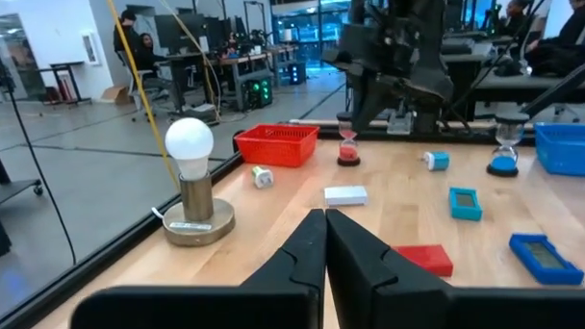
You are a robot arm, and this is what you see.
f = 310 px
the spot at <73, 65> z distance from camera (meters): 5.44
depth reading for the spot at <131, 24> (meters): 3.85
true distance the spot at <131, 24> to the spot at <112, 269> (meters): 4.34
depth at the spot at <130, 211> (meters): 2.21
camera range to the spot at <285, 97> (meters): 5.00
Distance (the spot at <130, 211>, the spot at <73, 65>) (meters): 4.69
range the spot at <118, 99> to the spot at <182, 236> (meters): 6.31
